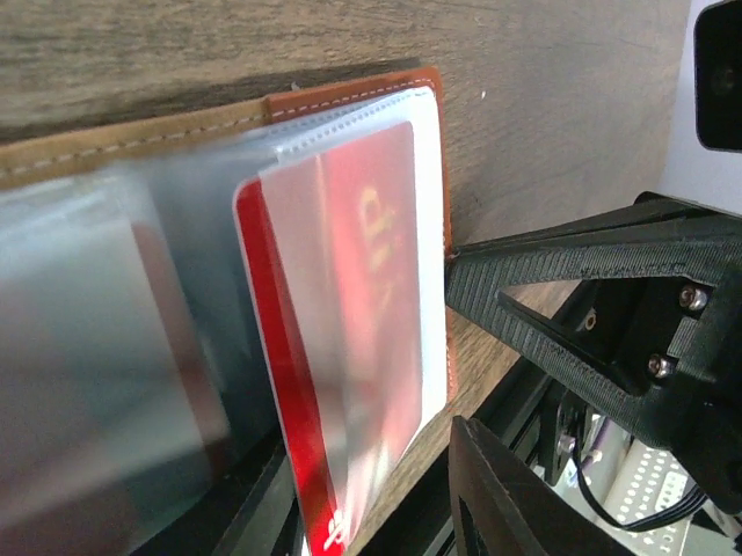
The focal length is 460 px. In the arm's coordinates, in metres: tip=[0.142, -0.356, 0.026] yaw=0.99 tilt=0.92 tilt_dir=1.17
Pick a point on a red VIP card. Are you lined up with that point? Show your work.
Red VIP card: pixel (328, 225)
Going straight down, the gripper lands at: (354, 435)
Error right in the picture ≈ -0.005 m
Error up in the picture ≈ 0.047 m
Picture right, in the arm's axes = (cos(yaw), sin(yaw)) = (cos(0.99), sin(0.99)) = (0.549, 0.836)
Picture up, in the arm's axes = (-sin(yaw), cos(yaw)) = (-0.836, 0.549)
Move = error right * picture right + error up * picture up = -0.005 * (0.549, 0.836) + 0.047 * (-0.836, 0.549) = (-0.042, 0.022) m
New position = tip + move = (0.142, -0.356) + (-0.042, 0.022) = (0.100, -0.334) m
Distance to move = sqrt((-0.042)^2 + 0.022^2) = 0.047 m
Lined up (within 0.02 m)? 0.047 >= 0.02, so no
